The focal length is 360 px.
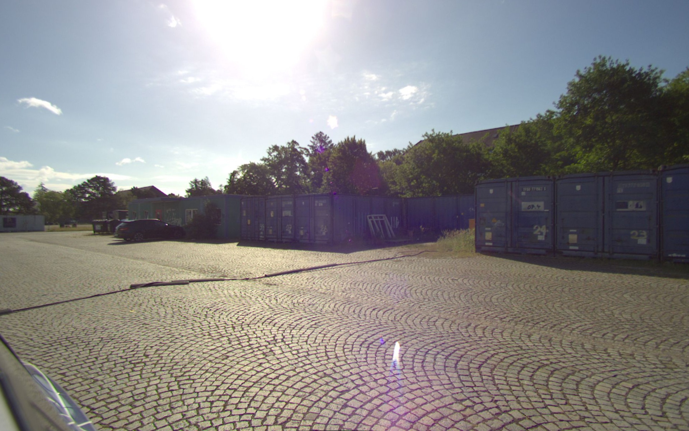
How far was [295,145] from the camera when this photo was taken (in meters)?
58.8

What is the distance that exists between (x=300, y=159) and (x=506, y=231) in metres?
45.1

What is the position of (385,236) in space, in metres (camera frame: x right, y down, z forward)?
(2.67, 1.23, 20.62)

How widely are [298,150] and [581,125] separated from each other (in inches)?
1566

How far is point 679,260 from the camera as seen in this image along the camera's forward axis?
31.3 feet

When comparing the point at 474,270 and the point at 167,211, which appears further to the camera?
the point at 167,211

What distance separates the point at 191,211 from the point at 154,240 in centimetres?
323

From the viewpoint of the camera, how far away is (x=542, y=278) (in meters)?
8.02

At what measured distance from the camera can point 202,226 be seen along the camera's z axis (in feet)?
83.3

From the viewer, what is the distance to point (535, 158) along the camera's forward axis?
99.2 ft

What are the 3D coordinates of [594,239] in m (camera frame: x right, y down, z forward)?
(7.66, 0.74, 10.73)

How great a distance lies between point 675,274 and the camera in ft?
27.5

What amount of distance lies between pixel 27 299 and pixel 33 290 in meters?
1.20

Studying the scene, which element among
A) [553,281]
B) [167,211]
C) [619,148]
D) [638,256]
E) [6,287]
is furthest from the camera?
[167,211]

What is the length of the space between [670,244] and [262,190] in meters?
50.6

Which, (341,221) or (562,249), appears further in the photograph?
(341,221)

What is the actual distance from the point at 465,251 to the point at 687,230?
595 cm

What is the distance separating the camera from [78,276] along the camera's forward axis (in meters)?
9.73

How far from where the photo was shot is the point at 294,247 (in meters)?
17.8

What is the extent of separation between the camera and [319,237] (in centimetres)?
1799

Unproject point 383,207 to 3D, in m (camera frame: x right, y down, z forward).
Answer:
(2.62, -0.39, 21.24)

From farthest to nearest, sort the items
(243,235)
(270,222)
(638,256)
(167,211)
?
(167,211)
(243,235)
(270,222)
(638,256)

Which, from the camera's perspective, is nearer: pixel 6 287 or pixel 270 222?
pixel 6 287
